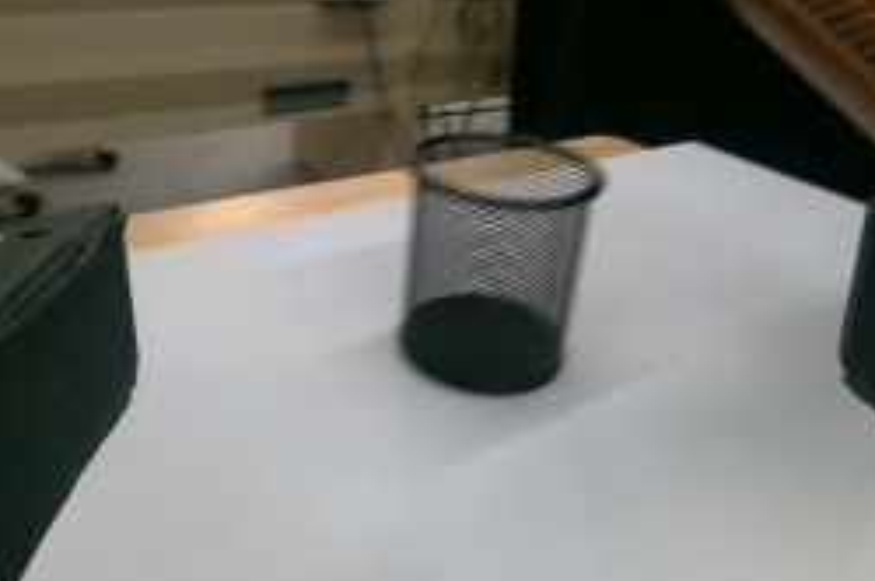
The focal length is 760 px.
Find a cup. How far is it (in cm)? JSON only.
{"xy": [460, 351], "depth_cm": 34.0}
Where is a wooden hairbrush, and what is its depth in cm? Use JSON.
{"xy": [848, 29], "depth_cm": 29.3}
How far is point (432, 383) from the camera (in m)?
0.350
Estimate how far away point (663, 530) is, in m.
0.276
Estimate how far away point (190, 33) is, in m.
1.488
